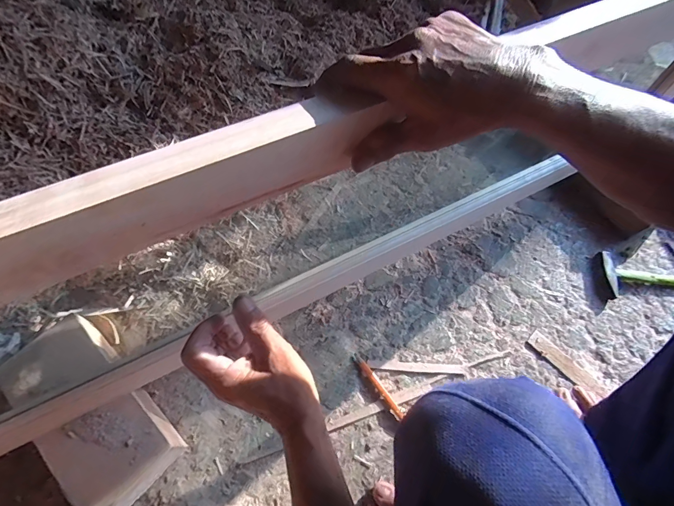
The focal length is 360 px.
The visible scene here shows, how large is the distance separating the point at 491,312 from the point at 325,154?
1.617 ft

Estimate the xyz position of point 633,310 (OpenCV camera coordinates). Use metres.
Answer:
(0.534, 0.104, 0.650)

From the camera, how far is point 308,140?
10.48 inches

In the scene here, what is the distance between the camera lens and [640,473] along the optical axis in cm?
40.2

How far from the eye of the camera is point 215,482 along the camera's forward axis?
505 millimetres

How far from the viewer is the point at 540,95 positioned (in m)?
0.242

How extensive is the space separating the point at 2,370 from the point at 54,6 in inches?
21.71

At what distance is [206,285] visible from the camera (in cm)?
61.1

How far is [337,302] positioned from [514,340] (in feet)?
1.021

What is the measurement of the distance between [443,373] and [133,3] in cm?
83.1

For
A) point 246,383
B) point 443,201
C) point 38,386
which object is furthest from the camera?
point 443,201

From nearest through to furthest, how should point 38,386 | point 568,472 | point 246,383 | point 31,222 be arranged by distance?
1. point 568,472
2. point 31,222
3. point 246,383
4. point 38,386

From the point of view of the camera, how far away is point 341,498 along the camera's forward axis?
0.306 metres

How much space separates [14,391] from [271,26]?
2.428 feet

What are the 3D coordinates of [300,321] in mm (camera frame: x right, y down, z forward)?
(-63, 117, 618)

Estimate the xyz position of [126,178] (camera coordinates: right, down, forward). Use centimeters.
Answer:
(-13.2, -4.7, 22.7)

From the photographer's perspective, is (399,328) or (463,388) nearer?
(463,388)

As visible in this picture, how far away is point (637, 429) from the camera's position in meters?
0.429

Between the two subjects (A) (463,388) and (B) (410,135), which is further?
(B) (410,135)

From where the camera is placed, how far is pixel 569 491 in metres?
0.174

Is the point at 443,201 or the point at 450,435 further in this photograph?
the point at 443,201

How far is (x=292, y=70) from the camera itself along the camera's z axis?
695mm

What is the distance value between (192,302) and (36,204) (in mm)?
415
